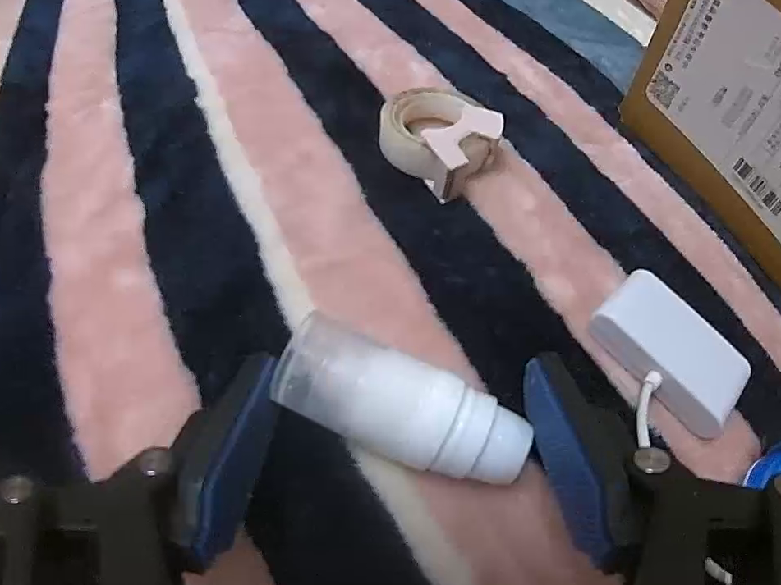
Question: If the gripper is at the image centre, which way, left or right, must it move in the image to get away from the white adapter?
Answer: left

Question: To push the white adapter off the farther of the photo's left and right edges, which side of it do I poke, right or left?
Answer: right

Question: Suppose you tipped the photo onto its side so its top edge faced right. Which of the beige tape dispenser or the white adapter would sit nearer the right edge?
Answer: the beige tape dispenser

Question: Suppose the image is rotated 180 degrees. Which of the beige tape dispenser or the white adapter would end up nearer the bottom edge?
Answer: the beige tape dispenser

